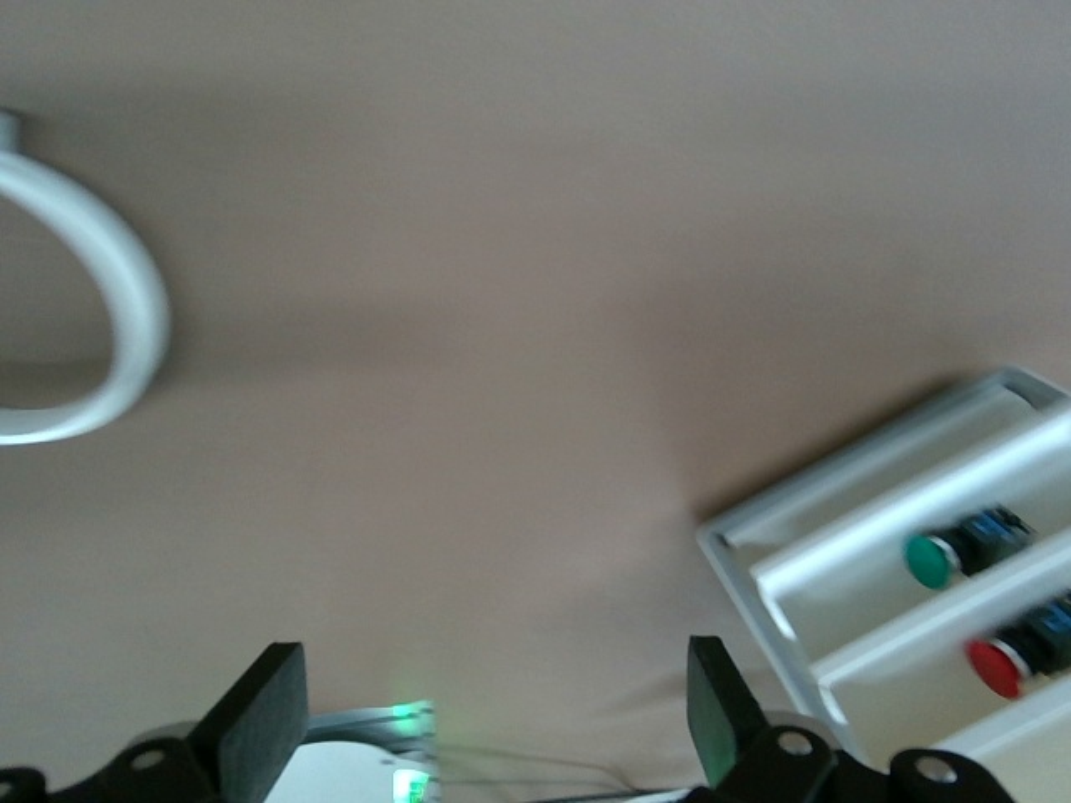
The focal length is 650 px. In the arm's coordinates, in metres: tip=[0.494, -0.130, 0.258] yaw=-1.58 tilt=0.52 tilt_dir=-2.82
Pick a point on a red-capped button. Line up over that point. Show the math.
Red-capped button: at (1003, 668)
Spot straight below the gripper: (438, 274)
Offset right in the picture: about 0.321 m
Offset up in the picture: about -0.223 m
Picture right, in the arm's axes = (cos(yaw), sin(yaw)) = (cos(-1.58), sin(-1.58)) = (-0.009, -1.000)
Picture up, in the arm's axes = (-sin(yaw), cos(yaw)) = (1.000, -0.009)
Move = offset right * picture right + offset up * picture up = 0.321 * (-0.009, -1.000) + (-0.223) * (1.000, -0.009) = (-0.226, -0.319) m
Target = tip + move = (0.494, -0.130) + (-0.226, -0.319) = (0.268, -0.449) m
Distance to move = sqrt((-0.226)^2 + (-0.319)^2) = 0.391 m
Lined up before the move (within 0.02 m)? 0.391 >= 0.02, so no
